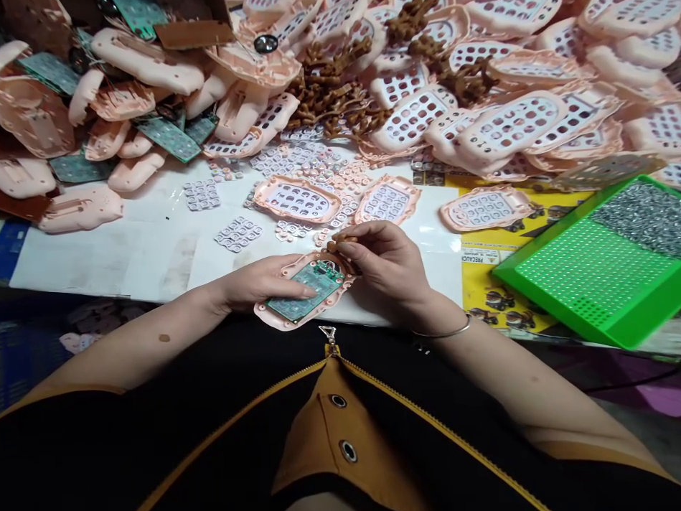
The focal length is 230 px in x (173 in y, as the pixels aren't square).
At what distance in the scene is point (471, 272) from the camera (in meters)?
0.348

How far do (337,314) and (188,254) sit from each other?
0.217 metres

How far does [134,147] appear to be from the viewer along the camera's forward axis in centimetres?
22.6

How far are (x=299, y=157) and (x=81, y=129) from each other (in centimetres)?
30.2

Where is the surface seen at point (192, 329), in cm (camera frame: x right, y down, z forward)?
(-14.8, 10.1, 20.3)

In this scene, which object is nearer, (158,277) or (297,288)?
(297,288)

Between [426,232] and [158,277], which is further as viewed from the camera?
[426,232]

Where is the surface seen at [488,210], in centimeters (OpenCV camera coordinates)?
(18.7, -8.0, 37.2)

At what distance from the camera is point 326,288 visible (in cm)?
24.3

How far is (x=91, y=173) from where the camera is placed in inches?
9.31

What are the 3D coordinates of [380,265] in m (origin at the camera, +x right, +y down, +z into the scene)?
(0.035, 0.013, 0.236)

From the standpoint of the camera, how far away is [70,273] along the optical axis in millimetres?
217

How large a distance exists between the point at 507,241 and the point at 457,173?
0.140 m

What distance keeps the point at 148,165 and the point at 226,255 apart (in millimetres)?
189

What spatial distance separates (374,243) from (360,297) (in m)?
0.089

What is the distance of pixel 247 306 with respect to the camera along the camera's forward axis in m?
0.237

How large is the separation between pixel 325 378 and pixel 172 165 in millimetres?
390

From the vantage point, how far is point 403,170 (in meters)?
0.360

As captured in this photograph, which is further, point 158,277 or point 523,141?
point 523,141

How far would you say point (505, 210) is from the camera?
37.8 cm

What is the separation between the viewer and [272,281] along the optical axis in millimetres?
205
